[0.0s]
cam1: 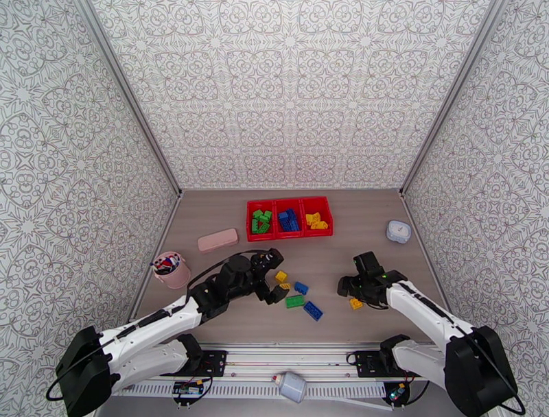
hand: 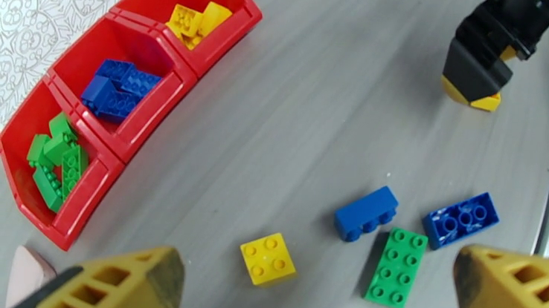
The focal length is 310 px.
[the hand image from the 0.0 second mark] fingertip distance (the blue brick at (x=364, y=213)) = 144 millimetres
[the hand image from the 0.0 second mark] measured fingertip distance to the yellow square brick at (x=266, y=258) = 128 millimetres
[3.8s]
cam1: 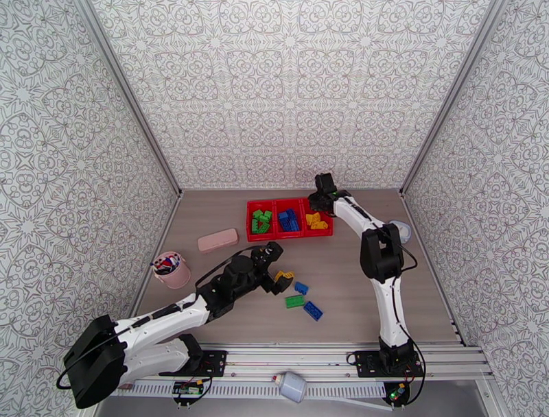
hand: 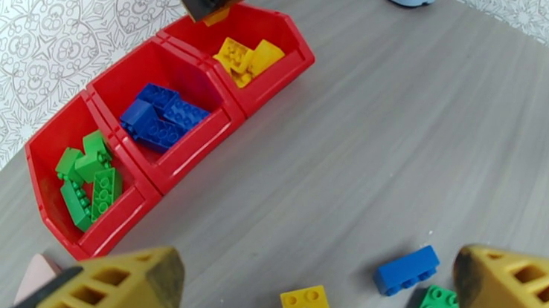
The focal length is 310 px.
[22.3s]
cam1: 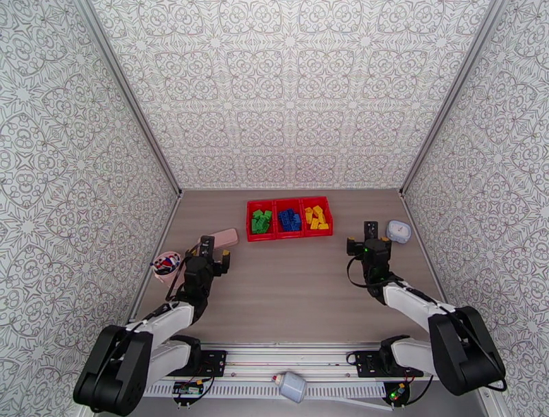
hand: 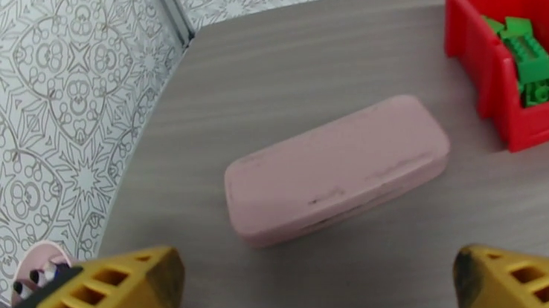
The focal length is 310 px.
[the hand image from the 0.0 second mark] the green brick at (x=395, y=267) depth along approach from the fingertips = 78 millimetres
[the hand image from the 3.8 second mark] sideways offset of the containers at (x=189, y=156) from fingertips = 122 millimetres to the left
